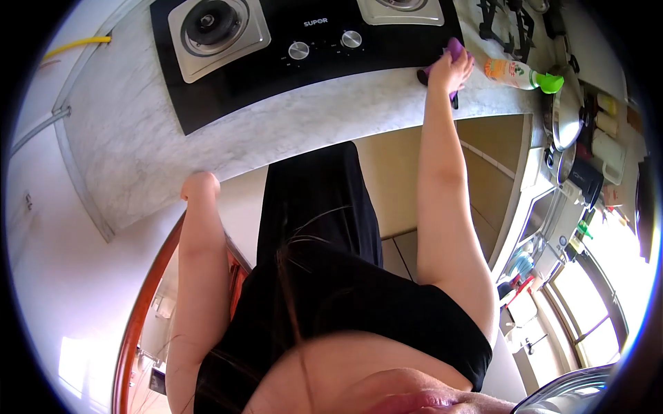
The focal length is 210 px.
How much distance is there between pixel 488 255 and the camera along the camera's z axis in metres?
1.114

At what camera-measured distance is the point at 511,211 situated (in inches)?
30.06

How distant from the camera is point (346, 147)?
844 millimetres

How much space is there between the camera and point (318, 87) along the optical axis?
0.386 metres

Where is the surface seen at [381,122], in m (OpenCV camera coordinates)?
(0.123, -0.208, 0.445)

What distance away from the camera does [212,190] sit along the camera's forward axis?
1.354 ft

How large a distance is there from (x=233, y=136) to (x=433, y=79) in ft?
1.488

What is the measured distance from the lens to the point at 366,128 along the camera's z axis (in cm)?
45.2

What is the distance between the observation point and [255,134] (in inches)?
16.78

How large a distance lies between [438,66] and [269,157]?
435 millimetres

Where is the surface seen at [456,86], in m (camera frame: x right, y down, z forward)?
(0.298, -0.294, 0.356)

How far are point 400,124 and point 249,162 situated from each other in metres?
0.368

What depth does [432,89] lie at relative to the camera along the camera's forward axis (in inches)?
13.50

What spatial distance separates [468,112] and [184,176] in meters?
0.784

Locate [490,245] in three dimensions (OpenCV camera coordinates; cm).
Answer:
(106.9, 21.2, 107.3)

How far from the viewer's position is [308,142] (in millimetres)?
456

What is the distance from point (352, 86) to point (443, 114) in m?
0.196
